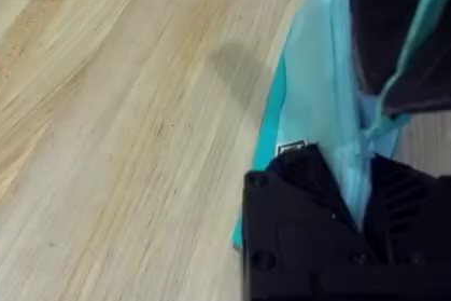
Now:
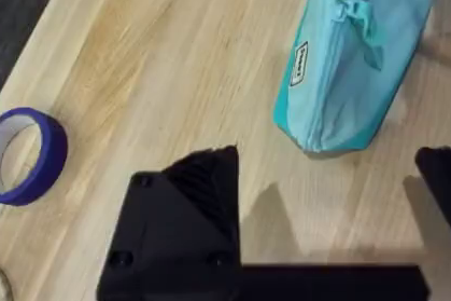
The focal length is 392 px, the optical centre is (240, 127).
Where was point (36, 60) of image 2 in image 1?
out of view
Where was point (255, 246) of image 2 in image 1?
out of view
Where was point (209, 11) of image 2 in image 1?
[137, 85]
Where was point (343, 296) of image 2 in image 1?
on the gripper
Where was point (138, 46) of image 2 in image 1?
[29, 120]
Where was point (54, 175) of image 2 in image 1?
out of view
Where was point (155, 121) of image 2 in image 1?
[44, 232]
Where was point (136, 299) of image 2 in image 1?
on the gripper
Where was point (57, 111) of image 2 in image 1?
out of view
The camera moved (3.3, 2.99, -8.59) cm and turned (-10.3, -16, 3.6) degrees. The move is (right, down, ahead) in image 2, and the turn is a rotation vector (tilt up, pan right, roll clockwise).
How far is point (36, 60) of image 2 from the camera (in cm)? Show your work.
Match in image 1: out of view, so can't triangulate
Estimated depth ≈ 45.2 cm
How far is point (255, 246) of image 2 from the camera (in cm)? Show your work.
Match in image 1: out of view, so can't triangulate
Estimated depth ≈ 29.9 cm
